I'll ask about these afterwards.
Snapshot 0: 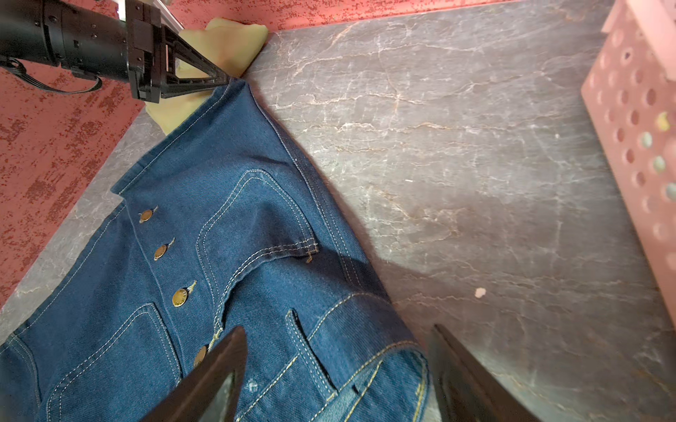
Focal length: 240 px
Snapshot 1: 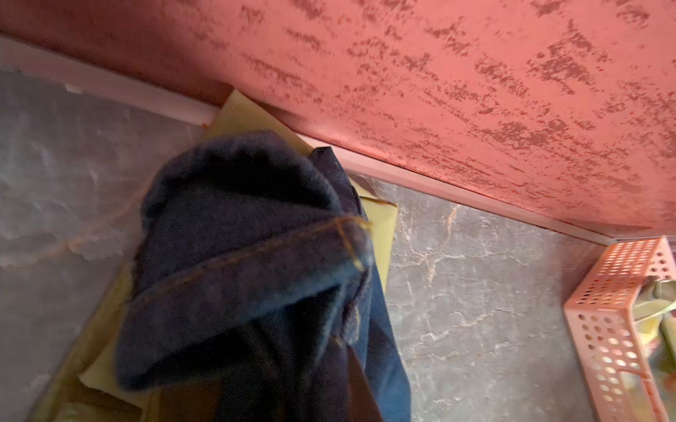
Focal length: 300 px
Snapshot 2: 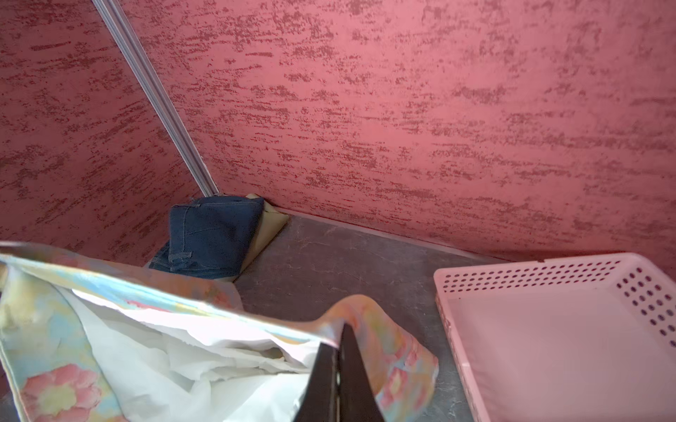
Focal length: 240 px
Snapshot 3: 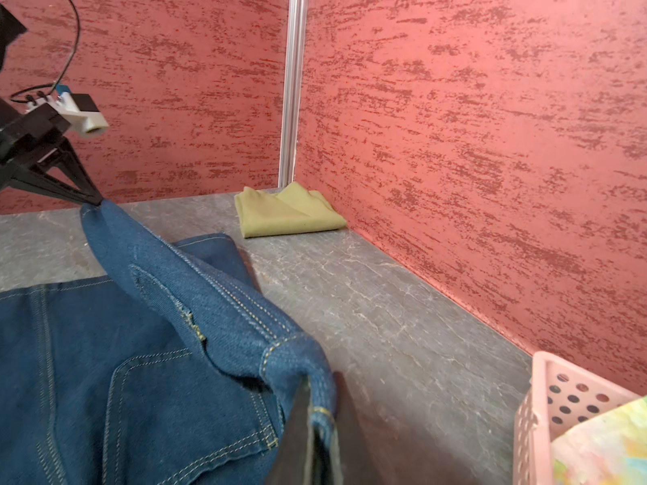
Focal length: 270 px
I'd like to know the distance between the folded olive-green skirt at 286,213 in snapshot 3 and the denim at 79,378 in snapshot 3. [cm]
around 41.0 cm

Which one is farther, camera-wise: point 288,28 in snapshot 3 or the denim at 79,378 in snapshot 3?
point 288,28 in snapshot 3

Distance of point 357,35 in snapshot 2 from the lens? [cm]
around 36.8 cm

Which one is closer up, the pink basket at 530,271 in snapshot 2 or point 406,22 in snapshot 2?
point 406,22 in snapshot 2

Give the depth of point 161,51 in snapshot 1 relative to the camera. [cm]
around 18.8 cm

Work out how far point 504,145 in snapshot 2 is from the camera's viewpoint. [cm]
around 38.3 cm

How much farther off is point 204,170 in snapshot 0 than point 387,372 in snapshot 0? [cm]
around 16.1 cm

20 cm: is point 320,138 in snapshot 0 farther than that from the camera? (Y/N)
Y

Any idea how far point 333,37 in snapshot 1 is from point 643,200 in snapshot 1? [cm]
around 53.7 cm

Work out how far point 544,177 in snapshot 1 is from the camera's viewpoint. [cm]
around 39.3 cm

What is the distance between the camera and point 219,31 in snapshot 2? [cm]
around 45.7 cm

